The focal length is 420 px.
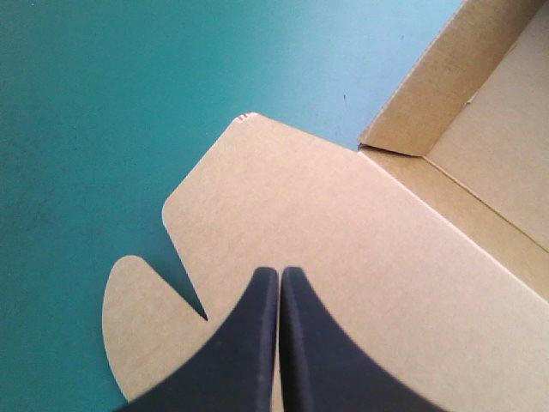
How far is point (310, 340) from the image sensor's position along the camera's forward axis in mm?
81

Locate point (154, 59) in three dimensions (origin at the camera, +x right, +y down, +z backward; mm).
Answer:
(-133, -142, -479)

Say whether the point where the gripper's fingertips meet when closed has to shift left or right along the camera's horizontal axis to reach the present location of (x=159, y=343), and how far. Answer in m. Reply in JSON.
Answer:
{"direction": "left", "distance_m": 0.098}

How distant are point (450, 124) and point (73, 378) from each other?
40.5cm

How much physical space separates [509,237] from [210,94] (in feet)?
1.014

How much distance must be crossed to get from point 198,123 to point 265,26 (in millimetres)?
133

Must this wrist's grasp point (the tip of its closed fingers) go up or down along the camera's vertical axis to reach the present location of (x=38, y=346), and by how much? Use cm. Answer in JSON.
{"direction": "down", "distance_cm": 11.4}

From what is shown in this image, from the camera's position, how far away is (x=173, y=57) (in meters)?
0.476

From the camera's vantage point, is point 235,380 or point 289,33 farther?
point 289,33

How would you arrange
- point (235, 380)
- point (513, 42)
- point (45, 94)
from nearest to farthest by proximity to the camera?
point (235, 380), point (513, 42), point (45, 94)

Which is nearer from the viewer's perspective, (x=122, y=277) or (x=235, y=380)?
(x=235, y=380)

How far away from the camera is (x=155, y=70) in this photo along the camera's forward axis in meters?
0.473

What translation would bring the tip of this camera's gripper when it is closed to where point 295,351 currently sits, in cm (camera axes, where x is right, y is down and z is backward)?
(0.3, -0.2, 4.4)

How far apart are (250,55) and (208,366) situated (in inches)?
16.78

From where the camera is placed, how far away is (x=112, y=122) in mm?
460

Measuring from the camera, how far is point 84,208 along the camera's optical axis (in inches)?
16.95

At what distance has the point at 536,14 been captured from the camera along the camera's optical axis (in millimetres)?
344

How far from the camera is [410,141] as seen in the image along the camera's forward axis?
353 millimetres

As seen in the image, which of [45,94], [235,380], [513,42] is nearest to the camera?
[235,380]

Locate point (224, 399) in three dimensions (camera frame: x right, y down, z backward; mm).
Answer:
(-7, 31, -61)

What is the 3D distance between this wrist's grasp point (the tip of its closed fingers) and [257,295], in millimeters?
25

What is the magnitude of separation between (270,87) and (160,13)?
0.171 meters

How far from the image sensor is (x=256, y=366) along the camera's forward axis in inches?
2.83

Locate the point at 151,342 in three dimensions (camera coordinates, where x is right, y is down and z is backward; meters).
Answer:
(-0.105, 0.135, -0.368)

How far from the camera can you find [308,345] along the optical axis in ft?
0.261
